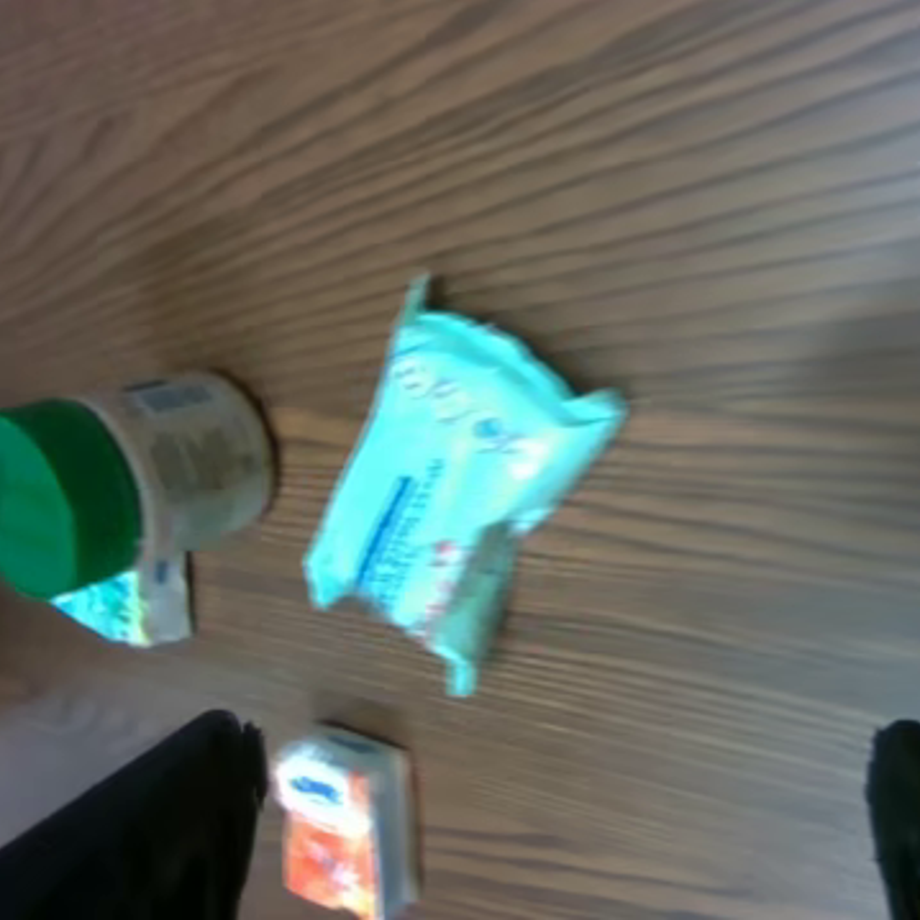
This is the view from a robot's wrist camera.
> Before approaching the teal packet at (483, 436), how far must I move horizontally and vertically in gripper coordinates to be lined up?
3.0 cm to the left; 2.6 cm down
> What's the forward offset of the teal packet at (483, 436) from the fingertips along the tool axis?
15.5 cm
